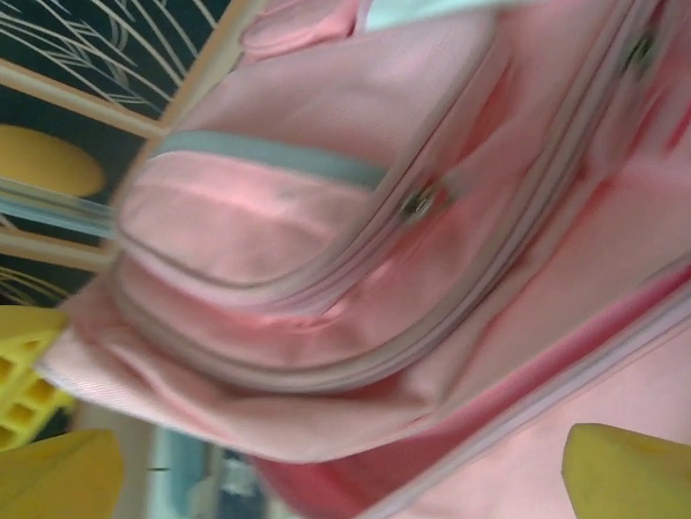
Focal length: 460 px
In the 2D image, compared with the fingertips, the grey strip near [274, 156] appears higher.
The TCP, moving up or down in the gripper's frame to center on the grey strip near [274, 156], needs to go 3.8 cm up.
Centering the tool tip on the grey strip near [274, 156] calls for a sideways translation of 2.4 cm to the left.
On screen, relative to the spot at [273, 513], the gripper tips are higher.
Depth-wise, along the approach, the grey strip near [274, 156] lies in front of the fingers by 10.7 cm.
